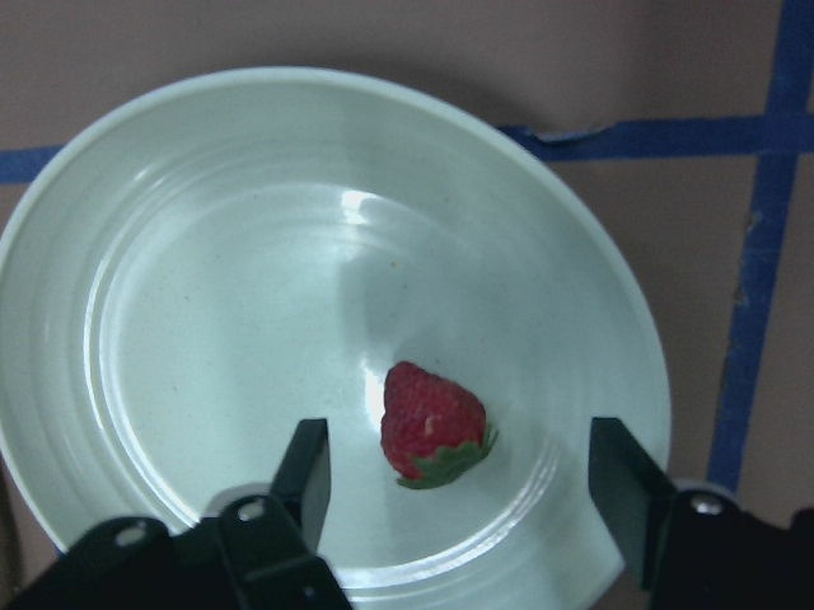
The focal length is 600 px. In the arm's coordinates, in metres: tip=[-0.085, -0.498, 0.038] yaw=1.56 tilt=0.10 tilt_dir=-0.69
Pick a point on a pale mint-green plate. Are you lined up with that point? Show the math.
Pale mint-green plate: pixel (224, 261)
Spot straight below the gripper: (461, 420)
Gap right in the picture ≈ -0.070 m
Gap up in the picture ≈ 0.045 m
Picture right, in the arm's axes = (cos(yaw), sin(yaw)) = (cos(1.56), sin(1.56)) = (0.011, 1.000)
Picture up, in the arm's axes = (-sin(yaw), cos(yaw)) = (-1.000, 0.011)
Move = gap right × picture right + gap up × picture up = -0.070 × (0.011, 1.000) + 0.045 × (-1.000, 0.011) = (-0.046, -0.070) m
New position = tip + move = (-0.085, -0.498) + (-0.046, -0.070) = (-0.131, -0.568) m
Length of the move = √((-0.046)² + (-0.070)²) = 0.084 m
Lined up (within 0.02 m)? 0.084 ≥ 0.02, so no
